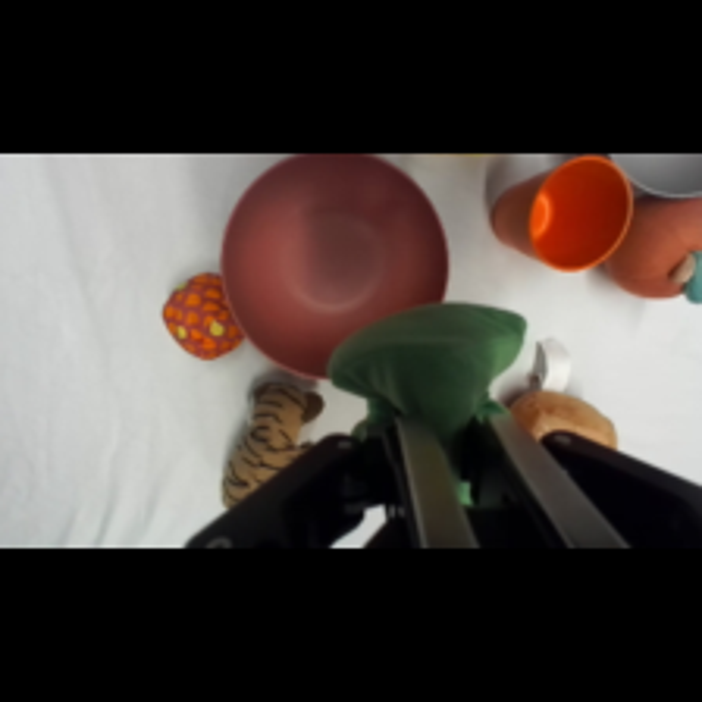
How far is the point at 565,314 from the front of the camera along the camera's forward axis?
388 millimetres

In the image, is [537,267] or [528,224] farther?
[537,267]

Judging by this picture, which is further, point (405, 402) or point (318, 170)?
point (318, 170)

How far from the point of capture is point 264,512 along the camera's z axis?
0.082 m

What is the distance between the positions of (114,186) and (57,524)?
353 mm

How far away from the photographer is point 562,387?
384 mm

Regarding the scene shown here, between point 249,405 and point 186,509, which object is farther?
point 186,509

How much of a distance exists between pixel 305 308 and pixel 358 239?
7.9 cm

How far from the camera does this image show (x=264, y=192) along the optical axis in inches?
11.09

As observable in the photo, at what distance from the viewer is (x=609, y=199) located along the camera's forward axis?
29.2 centimetres

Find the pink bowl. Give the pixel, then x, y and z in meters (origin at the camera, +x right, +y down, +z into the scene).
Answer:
[333,252], at (-0.017, -0.093, 0.341)

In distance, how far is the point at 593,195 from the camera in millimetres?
304

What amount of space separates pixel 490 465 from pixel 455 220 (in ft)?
0.957

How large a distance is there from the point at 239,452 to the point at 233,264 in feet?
0.555

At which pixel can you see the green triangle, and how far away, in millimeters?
[430,358], 126 millimeters

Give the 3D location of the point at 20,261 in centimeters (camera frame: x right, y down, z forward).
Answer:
(-27.8, -7.9, 31.7)

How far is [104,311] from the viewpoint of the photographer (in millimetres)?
338

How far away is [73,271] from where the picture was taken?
325 mm

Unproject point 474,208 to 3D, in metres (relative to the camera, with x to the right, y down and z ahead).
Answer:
(0.111, -0.134, 0.344)
